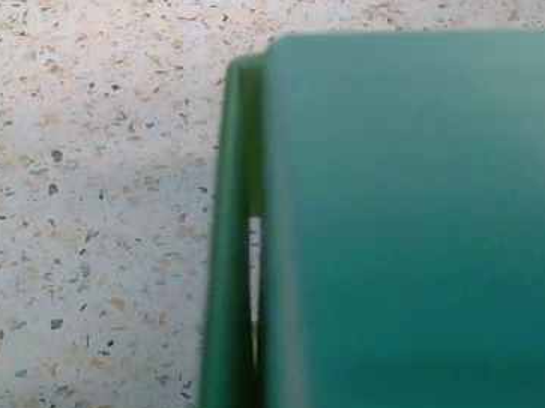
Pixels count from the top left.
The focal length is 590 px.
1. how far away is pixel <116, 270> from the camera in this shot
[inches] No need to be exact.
About 6 inches.
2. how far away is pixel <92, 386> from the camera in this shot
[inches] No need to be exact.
About 5 inches.
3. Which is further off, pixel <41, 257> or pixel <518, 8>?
Pixel <518, 8>.
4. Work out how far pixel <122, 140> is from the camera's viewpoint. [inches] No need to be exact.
About 7 inches.
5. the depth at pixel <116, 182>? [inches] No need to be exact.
About 6 inches.
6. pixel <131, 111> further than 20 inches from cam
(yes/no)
No.
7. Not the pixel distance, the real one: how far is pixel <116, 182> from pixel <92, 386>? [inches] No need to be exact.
About 2 inches.
